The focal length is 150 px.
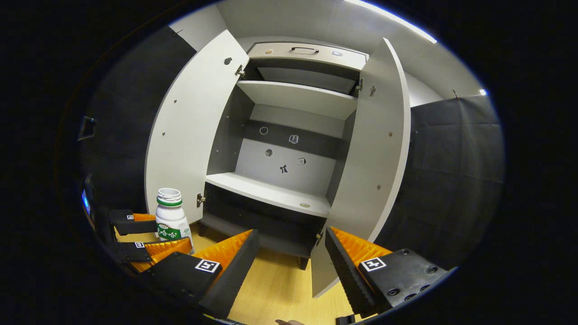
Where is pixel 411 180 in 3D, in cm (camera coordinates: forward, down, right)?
(73.9, 11.2, 85.0)

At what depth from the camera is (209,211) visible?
0.530m

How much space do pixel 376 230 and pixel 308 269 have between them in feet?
1.685

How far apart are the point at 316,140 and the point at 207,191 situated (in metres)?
0.541

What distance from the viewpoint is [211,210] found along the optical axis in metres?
0.541

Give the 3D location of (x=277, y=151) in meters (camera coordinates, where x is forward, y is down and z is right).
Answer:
(0.681, -0.078, -0.058)

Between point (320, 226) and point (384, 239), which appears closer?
point (320, 226)

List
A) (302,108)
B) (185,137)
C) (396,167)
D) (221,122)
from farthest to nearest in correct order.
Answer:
(302,108)
(221,122)
(185,137)
(396,167)

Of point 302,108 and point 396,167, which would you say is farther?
point 302,108

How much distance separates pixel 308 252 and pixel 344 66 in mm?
833

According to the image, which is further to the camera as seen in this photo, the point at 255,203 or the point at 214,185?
the point at 255,203

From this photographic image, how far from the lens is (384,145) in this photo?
8.24 inches

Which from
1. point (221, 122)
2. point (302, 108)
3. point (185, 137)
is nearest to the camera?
point (185, 137)

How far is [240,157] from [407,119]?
69.9 centimetres

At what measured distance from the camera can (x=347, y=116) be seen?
0.583m

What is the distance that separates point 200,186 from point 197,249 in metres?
0.330

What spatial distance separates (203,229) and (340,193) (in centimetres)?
61.8

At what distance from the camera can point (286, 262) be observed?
512 mm

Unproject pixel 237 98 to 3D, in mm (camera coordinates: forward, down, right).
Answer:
(511, -324, -221)

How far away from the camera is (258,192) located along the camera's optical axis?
495 millimetres

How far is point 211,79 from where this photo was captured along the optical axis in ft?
1.018

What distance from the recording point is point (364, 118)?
326 millimetres

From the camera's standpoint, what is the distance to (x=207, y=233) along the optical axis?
1.801ft
